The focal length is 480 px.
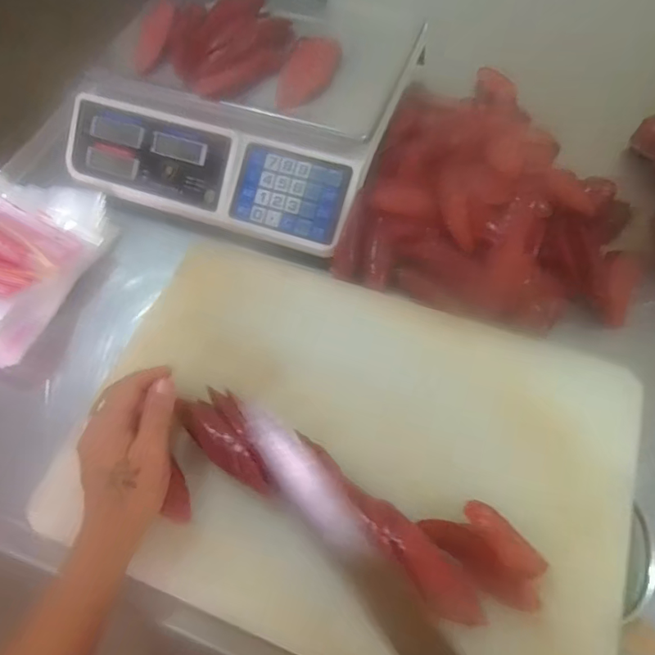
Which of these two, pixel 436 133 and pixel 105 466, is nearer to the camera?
pixel 105 466

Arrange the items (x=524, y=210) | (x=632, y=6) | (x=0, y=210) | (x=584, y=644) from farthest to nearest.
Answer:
1. (x=632, y=6)
2. (x=0, y=210)
3. (x=524, y=210)
4. (x=584, y=644)

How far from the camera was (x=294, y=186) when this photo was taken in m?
0.494

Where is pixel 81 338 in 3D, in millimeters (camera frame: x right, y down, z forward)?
(-249, 11, 488)

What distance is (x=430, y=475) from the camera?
1.247 ft

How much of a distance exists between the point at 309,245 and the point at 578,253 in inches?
10.39

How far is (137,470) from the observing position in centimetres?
32.8

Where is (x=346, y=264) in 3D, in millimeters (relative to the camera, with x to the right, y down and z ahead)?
(19, -63, 484)

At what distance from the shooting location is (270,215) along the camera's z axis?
0.501 m

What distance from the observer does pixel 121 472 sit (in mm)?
325

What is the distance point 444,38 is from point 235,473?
4.391 ft

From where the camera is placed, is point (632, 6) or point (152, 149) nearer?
point (152, 149)

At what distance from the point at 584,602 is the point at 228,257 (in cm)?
41.9

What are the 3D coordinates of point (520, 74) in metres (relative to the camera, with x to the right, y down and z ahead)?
(0.521, -0.683, 1.304)

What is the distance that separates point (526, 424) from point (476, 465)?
2.29 inches

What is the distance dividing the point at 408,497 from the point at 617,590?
0.160 metres

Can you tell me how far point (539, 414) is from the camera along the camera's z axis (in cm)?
40.4

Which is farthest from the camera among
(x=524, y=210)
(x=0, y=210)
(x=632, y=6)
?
(x=632, y=6)

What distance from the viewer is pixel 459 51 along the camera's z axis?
132.1cm

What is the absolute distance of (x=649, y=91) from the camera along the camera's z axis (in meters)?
1.162

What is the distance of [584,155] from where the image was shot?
1.307 meters

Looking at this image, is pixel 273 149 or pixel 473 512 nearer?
pixel 473 512

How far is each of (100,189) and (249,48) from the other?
0.222 meters
